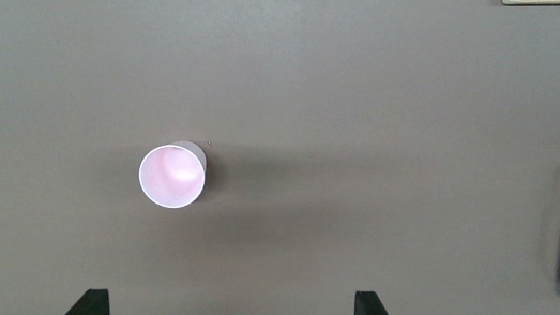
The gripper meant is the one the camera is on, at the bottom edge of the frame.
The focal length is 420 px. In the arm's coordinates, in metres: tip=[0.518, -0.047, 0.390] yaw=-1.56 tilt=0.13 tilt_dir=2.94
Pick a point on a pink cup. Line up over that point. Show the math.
Pink cup: at (172, 170)
Going straight down, the gripper lands at: (260, 127)
Offset right in the picture ≈ -0.119 m
Offset up in the picture ≈ -0.057 m
Picture right, in the arm's axes = (cos(yaw), sin(yaw)) = (cos(-1.56), sin(-1.56)) = (0.011, -1.000)
Picture up, in the arm's axes = (-sin(yaw), cos(yaw)) = (1.000, 0.011)
Move = offset right × picture right + offset up × picture up = -0.119 × (0.011, -1.000) + (-0.057) × (1.000, 0.011) = (-0.058, 0.118) m
New position = tip + move = (0.518, -0.047) + (-0.058, 0.118) = (0.460, 0.071) m
Length of the move = √((-0.058)² + 0.118²) = 0.131 m
Lined up already (within 0.02 m)? 0.131 ≥ 0.02, so no
